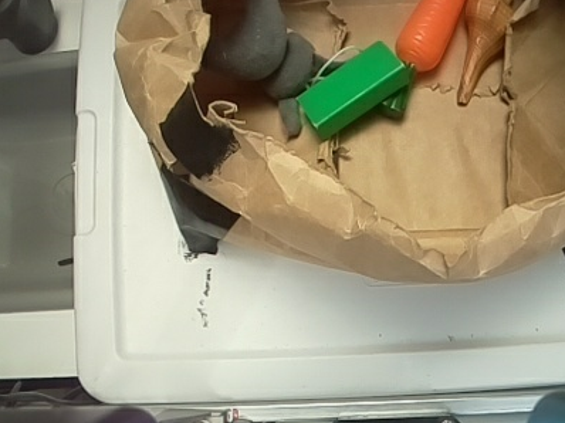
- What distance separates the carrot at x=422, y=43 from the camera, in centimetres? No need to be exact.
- It's about 27 centimetres away.
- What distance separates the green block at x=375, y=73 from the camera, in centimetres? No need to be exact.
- It's about 26 centimetres away.
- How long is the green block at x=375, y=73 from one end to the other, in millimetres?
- 60 millimetres end to end.
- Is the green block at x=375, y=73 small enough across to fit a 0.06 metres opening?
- yes
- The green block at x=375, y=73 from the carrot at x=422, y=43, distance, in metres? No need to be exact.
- ~0.03 metres
